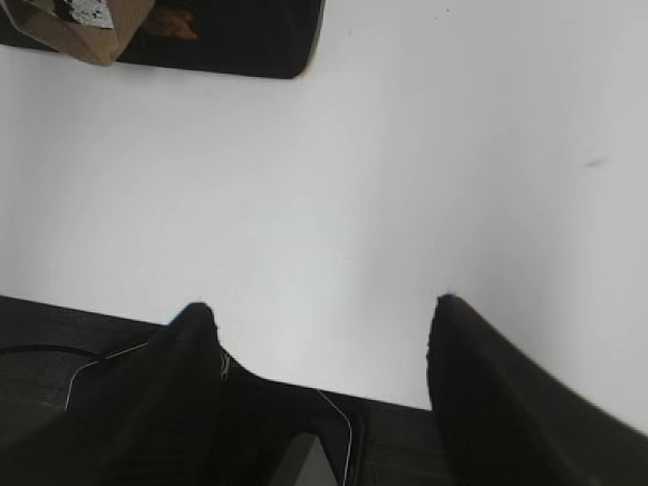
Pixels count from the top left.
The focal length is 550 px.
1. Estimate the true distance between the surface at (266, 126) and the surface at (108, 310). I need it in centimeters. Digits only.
17.6
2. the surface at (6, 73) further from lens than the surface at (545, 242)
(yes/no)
yes
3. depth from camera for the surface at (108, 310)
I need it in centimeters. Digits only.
40.4
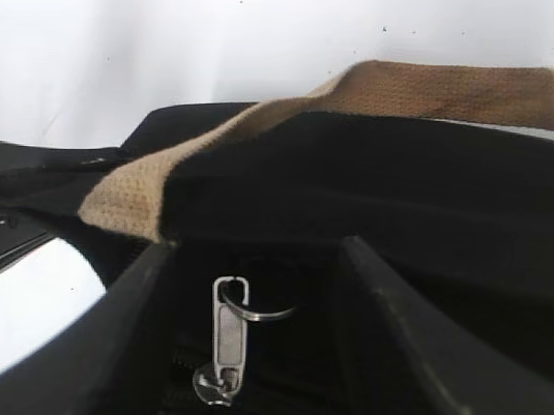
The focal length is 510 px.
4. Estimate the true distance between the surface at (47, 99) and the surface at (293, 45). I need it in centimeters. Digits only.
18.6
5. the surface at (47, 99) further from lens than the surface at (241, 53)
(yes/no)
yes
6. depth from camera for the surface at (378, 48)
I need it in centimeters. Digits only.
27.7
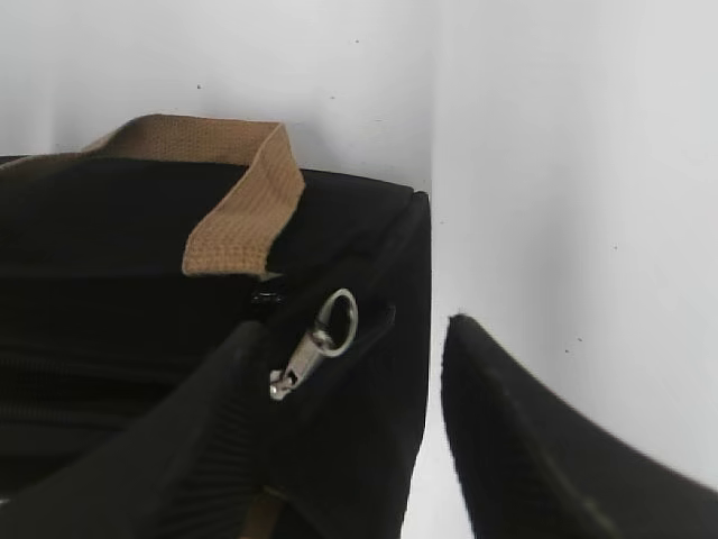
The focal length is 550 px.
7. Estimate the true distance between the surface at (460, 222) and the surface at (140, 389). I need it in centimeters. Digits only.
20.3
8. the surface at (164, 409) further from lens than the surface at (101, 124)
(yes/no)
no
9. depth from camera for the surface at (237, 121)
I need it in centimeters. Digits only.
29.9
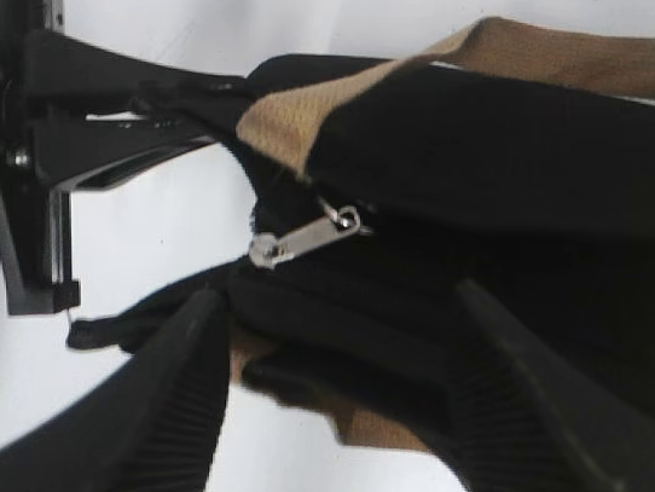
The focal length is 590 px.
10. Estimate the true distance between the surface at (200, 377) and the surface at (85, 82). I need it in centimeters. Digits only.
14.6
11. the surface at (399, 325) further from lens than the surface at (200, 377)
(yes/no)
yes
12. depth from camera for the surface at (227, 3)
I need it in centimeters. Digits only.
37.6
